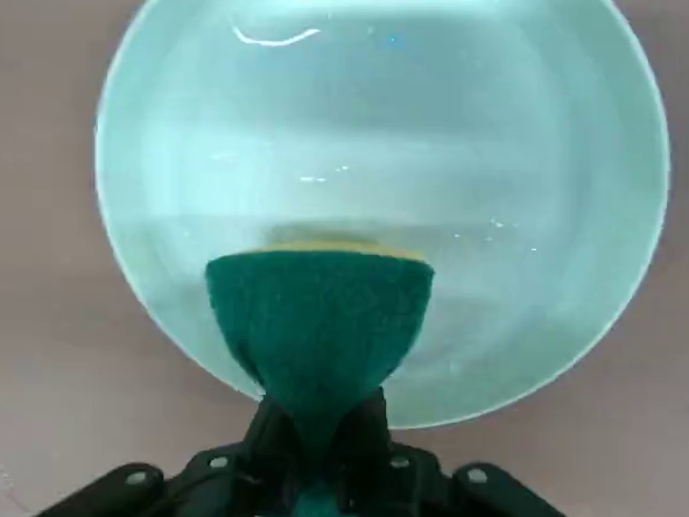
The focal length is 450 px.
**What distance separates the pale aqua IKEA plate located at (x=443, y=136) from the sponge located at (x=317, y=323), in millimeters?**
Straight line: 75 millimeters.

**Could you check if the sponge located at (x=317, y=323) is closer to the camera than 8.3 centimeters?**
No

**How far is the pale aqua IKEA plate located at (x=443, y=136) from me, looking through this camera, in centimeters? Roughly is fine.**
Its depth is about 15 centimeters.

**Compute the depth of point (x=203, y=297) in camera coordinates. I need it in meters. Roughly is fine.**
I'd say 0.19 meters.

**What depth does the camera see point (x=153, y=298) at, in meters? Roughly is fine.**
Looks like 0.18 meters.

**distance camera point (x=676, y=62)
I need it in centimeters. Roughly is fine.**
Looks like 13 centimeters.

